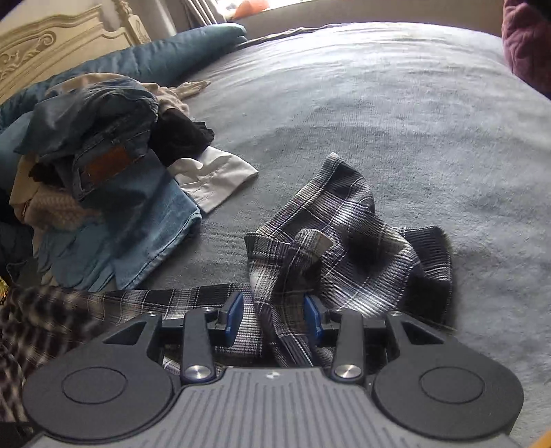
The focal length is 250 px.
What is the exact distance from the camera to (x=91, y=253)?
0.31 m

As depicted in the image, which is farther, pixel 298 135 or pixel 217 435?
pixel 298 135

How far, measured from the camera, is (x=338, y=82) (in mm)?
382

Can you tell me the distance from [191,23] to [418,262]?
1.90 m

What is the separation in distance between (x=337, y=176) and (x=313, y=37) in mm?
785

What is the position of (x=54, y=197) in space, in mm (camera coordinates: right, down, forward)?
(-358, -61, 308)

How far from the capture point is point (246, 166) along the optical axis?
0.29 m

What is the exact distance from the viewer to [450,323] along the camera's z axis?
0.429 ft

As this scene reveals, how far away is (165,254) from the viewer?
0.25 meters

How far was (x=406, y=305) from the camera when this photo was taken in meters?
0.12

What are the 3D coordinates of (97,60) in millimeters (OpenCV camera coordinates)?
(-653, -648, 623)

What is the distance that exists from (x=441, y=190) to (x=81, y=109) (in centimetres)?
48.4

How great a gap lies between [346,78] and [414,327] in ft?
1.46

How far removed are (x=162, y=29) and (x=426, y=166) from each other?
185.2 cm

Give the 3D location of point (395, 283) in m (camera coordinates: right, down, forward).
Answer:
(0.066, 0.026, 0.127)

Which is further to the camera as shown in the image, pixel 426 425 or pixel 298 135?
pixel 298 135

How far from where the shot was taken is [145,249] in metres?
0.27

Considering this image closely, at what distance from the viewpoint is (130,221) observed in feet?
0.98

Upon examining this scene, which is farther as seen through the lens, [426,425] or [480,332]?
[480,332]

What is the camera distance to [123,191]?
30.2 cm

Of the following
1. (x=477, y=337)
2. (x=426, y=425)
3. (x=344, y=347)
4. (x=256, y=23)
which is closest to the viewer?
(x=426, y=425)

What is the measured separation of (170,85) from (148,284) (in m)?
0.78

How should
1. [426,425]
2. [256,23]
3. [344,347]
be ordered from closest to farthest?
[426,425] < [344,347] < [256,23]
